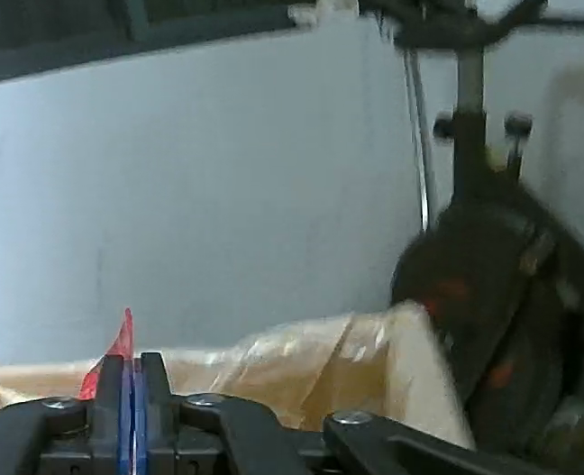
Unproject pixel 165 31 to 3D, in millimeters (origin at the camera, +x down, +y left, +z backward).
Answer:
(-442, 262, -1374)

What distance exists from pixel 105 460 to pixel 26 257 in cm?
111.0

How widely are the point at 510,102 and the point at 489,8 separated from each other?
20.8 cm

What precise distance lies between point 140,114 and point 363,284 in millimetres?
644

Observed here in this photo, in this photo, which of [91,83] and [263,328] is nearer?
[91,83]

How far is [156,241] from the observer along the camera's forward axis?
4.126 ft

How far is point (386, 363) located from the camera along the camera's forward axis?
12.24 inches

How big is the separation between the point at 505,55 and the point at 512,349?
619 mm

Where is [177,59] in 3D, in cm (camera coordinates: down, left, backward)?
(-35.6, 22.3, -129.4)

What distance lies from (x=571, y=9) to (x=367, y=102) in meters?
0.54

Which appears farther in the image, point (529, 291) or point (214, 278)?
point (214, 278)

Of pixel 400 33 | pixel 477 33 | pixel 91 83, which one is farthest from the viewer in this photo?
pixel 91 83

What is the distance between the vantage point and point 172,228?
4.195 ft

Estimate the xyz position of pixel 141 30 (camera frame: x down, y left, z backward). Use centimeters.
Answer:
(-44.2, 30.8, -135.1)

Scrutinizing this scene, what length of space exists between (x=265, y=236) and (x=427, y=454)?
131.7 cm

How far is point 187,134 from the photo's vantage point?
1301mm

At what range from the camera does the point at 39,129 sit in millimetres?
1127

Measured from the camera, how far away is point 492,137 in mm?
1235

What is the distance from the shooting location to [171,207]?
127.7 centimetres

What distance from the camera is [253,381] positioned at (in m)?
0.32

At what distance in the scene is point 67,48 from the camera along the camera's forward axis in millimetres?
1269

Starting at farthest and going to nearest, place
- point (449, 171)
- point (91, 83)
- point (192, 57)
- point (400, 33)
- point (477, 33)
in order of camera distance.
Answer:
point (449, 171)
point (192, 57)
point (91, 83)
point (400, 33)
point (477, 33)

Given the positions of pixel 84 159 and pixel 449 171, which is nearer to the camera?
pixel 84 159
